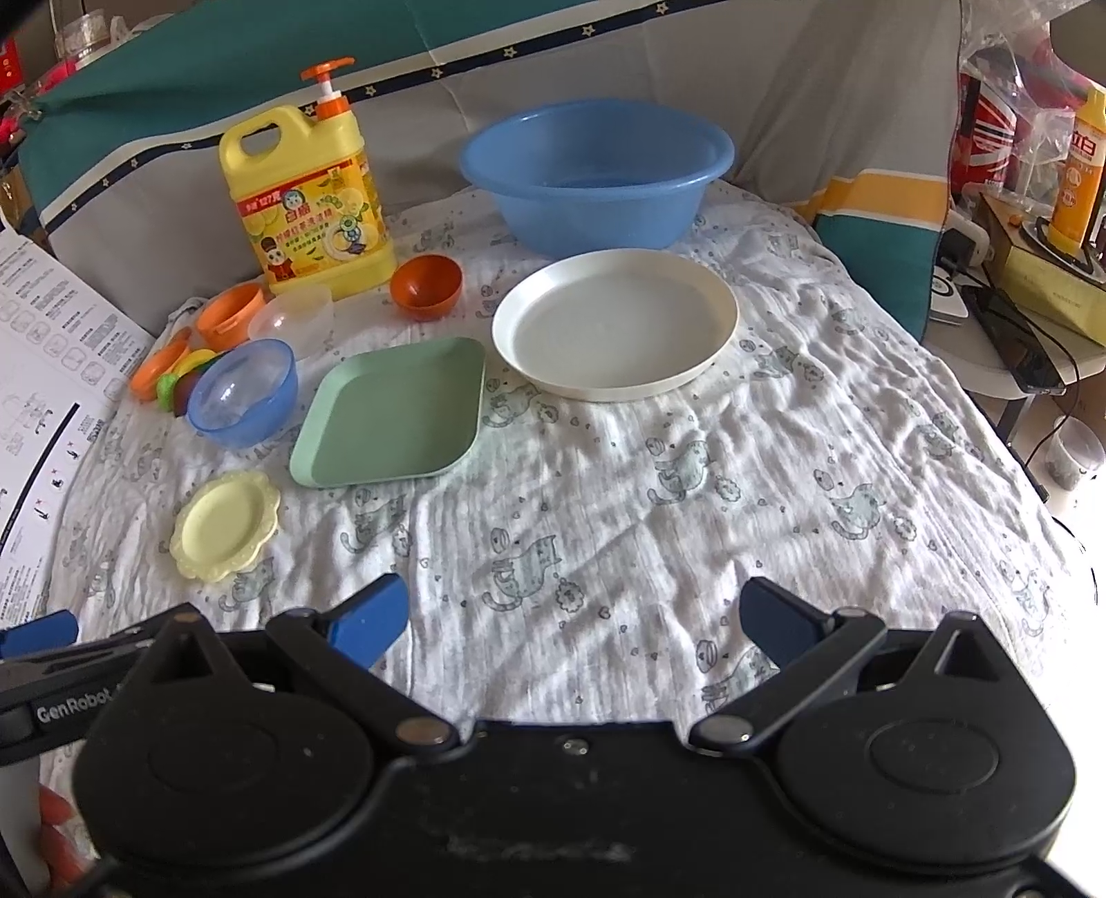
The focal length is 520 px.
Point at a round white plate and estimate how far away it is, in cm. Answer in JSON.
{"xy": [612, 325], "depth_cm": 39.5}
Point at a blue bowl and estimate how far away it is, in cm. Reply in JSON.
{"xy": [585, 176], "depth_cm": 57.0}
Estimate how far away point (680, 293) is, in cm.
41.4
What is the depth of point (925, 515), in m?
0.249
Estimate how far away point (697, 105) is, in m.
0.505
